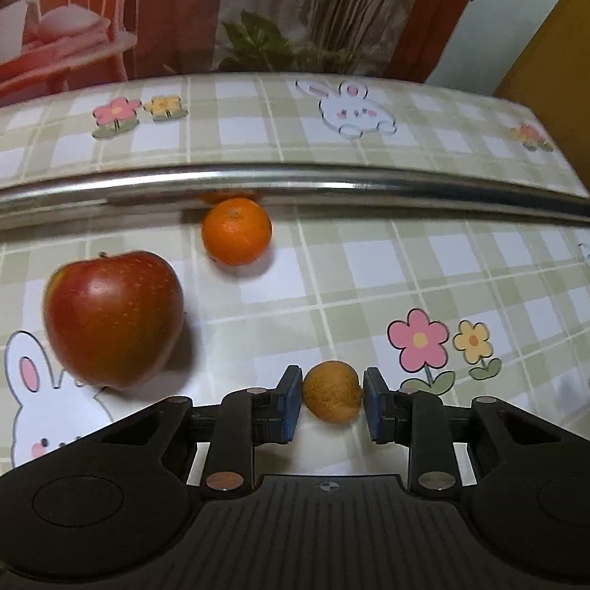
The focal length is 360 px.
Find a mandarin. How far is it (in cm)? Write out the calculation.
Pixel: (237, 231)
Endpoints: (210, 258), (261, 206)
Size in pixels = √((261 - 210)² + (258 - 206)²) = 73 px
Actual size ≈ 3.8 cm
Distance from the camera = focal length · actual size / size in pixels = 360 · 3.8 / 73 = 18.7 cm
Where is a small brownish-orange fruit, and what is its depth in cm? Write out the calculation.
Pixel: (331, 390)
Endpoints: (332, 360), (332, 424)
Size in pixels = 424 - 360 = 64 px
Actual size ≈ 2.8 cm
Distance from the camera = focal length · actual size / size in pixels = 360 · 2.8 / 64 = 15.7 cm
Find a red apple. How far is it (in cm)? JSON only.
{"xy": [113, 318], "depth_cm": 11.5}
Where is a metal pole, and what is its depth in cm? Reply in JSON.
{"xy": [338, 178], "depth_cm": 20.8}
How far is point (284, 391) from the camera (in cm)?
11.6
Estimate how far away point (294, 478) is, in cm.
6.4
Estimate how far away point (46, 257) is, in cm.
16.1
